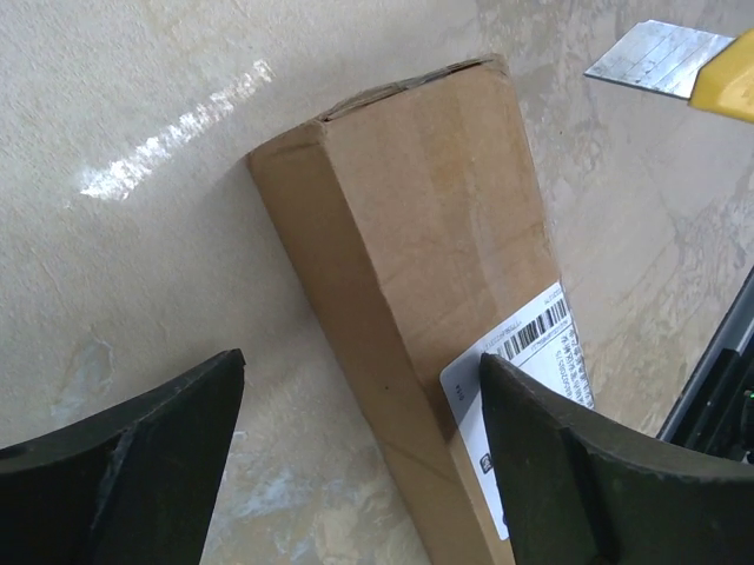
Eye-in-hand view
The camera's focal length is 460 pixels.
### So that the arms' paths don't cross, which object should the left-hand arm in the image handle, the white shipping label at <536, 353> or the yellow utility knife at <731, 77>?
the white shipping label

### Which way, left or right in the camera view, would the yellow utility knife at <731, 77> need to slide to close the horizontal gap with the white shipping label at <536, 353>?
left

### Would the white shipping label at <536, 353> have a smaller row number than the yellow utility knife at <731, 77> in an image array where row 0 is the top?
no

